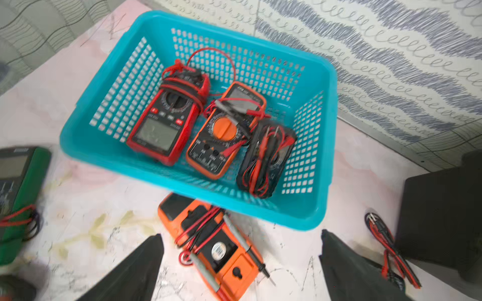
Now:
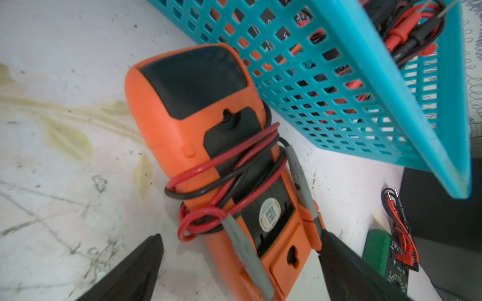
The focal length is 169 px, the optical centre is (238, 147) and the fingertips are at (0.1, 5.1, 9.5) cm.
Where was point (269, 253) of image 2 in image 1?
[221, 271]
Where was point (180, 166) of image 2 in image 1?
[175, 236]
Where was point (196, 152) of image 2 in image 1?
[178, 230]
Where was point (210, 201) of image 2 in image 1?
[186, 247]
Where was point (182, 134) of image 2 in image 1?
[174, 225]
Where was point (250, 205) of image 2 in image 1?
[204, 247]
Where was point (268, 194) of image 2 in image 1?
[216, 240]
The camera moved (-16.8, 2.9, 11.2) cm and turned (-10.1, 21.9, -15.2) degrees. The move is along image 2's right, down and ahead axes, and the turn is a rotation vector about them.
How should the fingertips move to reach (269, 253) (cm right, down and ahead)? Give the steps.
Same point in image 1: (221, 271)
Lens distortion: small
Corrected for the turn = (221, 271) rotated by (10.1, -21.9, 15.2) degrees = (125, 227)
Parallax in x = 125 - 269 = -144 px
Pixels from centre = 125 - 238 = -113 px
Depth = (focal length * move right - pixels from centre * move ahead) / parallax = (169 * (-16.8) - (-113) * 11.2) / (-144) = (-2839.2 - (-1265.6)) / (-144) = -1573.6 / (-144) = 10.9 cm
Right of the camera: about 2.0 cm
Down from the camera: about 6.4 cm
Offset = (right, down, depth) - fingertips = (2.0, 6.4, 10.9) - (0.1, 5.1, 9.5) = (1.9, 1.3, 1.4) cm
Between the fingers? no
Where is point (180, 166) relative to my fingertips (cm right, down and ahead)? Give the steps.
Same point in image 1: (175, 236)
Lens distortion: small
Corrected for the turn = (175, 236) rotated by (10.1, -21.9, 15.2) degrees = (70, 188)
Parallax in x = 70 - 180 = -110 px
Pixels from centre = 70 - 238 = -168 px
Depth = (focal length * move right - pixels from centre * move ahead) / parallax = (169 * (-16.8) - (-168) * 11.2) / (-110) = (-2839.2 - (-1881.6)) / (-110) = -957.6 / (-110) = 8.7 cm
Right of the camera = (x - centre x) * depth / focal length = (180 - 238) * 8.7 / 169 = -3.0 cm
Down from the camera = (y - centre y) * depth / focal length = (166 - 147) * 8.7 / 169 = 1.0 cm
Offset = (right, down, depth) - fingertips = (-3.0, 1.0, 8.7) - (0.1, 5.1, 9.5) = (-3.1, -4.1, -0.8) cm
Between the fingers? no
